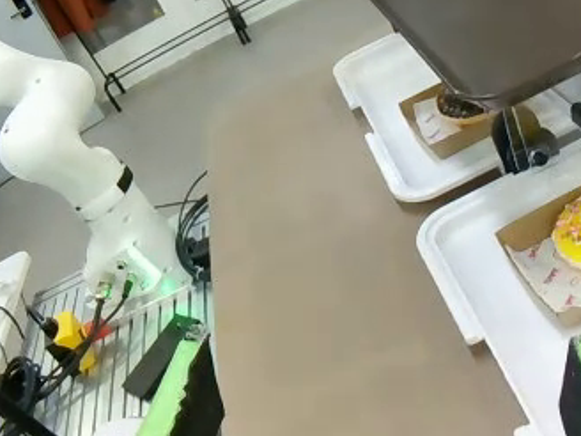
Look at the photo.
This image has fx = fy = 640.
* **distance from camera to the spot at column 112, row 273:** 108.1 cm
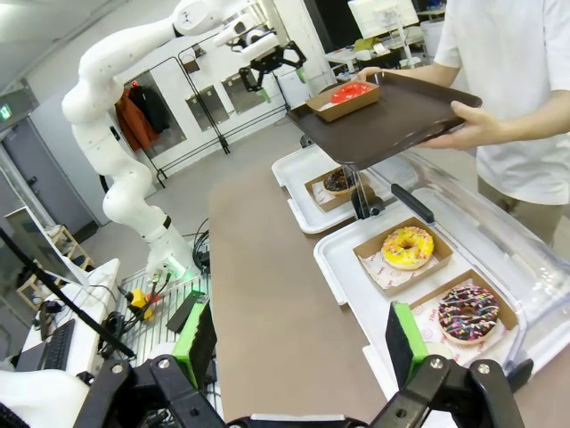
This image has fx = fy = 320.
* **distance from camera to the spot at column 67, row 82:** 319.7 cm
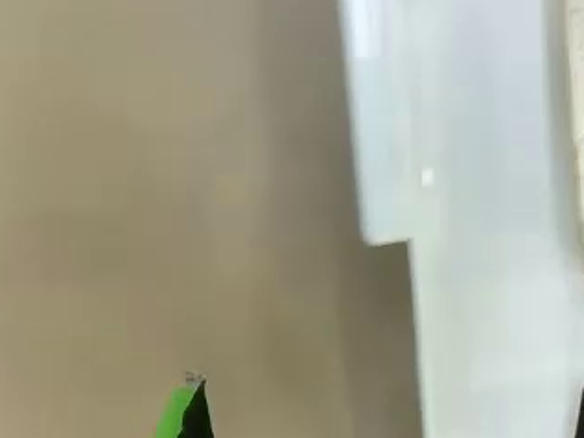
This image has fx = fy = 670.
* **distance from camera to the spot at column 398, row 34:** 20.8 cm
